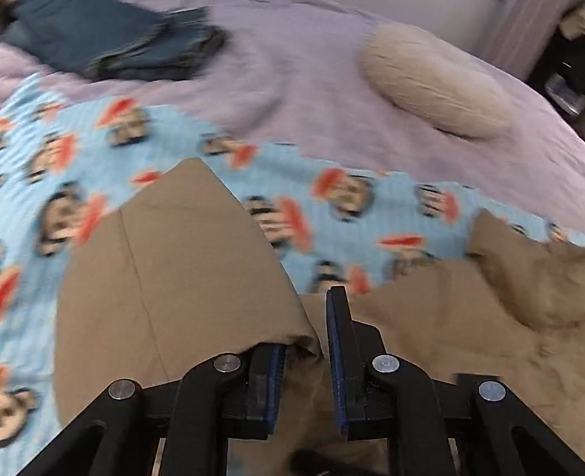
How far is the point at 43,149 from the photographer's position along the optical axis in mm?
294

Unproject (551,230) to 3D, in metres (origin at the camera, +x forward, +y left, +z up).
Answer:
(0.480, -0.454, 0.003)

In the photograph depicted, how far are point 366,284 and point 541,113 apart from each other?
3.529ft

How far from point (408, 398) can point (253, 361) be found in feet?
0.128

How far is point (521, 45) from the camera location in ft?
4.086

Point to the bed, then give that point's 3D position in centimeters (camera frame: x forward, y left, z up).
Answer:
(316, 11), at (89.3, -6.7, 69.1)

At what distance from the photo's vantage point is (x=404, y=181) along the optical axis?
44.2 cm

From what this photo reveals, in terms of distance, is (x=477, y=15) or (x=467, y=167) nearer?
(x=467, y=167)

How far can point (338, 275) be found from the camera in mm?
328

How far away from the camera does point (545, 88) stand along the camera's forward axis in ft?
4.281

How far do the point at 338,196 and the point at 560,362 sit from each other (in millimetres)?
344

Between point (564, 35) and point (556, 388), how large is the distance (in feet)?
5.989

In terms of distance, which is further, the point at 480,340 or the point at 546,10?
the point at 546,10

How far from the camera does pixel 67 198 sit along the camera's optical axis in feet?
0.900

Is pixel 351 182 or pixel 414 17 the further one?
pixel 414 17

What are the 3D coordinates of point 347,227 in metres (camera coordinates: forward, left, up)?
(0.370, -0.059, 0.011)

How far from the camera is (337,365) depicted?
7.9 cm

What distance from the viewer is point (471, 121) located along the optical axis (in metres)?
0.543
